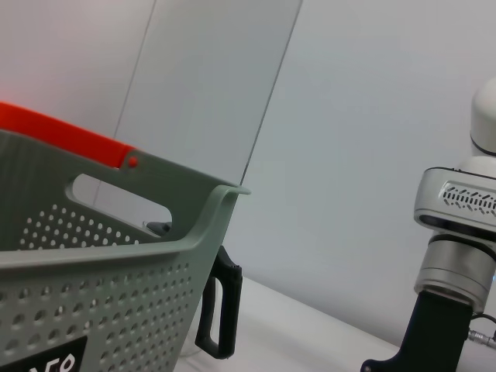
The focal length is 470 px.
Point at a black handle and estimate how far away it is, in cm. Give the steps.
Pixel: (226, 271)
Edge pixels: (213, 356), (227, 255)
Size in the image = sqrt((227 - 213)^2 + (356 - 255)^2) = 102 px
Actual size ≈ 9.8 cm
Distance = focal length * actual size / size in the image = 470 * 9.8 / 102 = 45.2 cm
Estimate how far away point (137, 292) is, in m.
0.243
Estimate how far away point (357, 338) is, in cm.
74.7
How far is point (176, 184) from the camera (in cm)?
38.2
